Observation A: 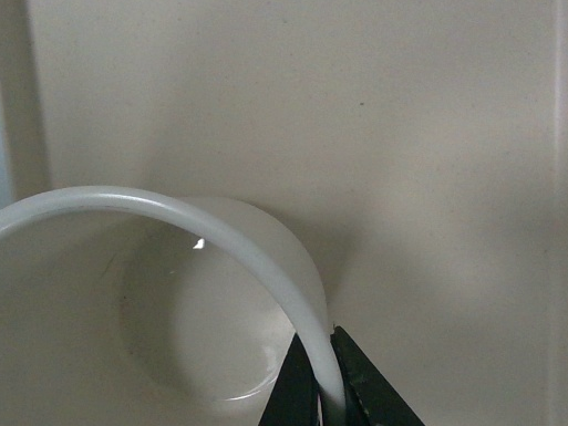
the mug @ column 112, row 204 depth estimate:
7.7 centimeters.
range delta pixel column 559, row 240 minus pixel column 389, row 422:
11.5 centimeters.
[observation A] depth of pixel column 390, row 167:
17.6 centimeters.
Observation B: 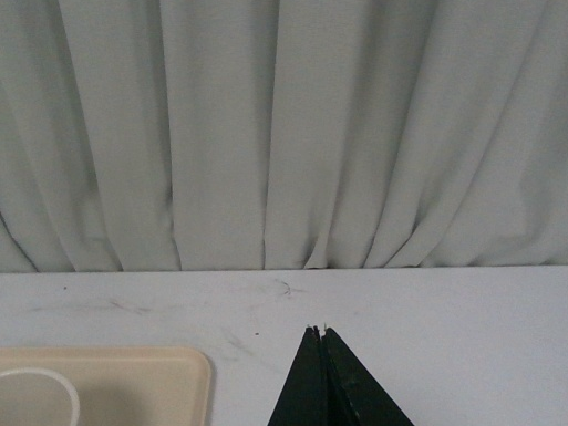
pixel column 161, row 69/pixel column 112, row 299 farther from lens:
Pixel column 112, row 299.
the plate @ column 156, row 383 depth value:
38.5 centimeters.
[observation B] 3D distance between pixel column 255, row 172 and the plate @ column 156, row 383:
22.1 centimeters.
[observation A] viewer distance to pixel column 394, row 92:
17.5 centimeters.
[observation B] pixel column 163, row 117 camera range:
40.5 centimeters.
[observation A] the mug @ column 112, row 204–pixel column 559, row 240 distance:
17.9 centimeters.
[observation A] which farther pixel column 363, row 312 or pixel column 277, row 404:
Pixel column 363, row 312.
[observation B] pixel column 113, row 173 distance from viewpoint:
43.0 centimeters.
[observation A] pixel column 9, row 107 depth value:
16.1 centimeters.
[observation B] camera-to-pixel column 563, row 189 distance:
47.1 centimeters.
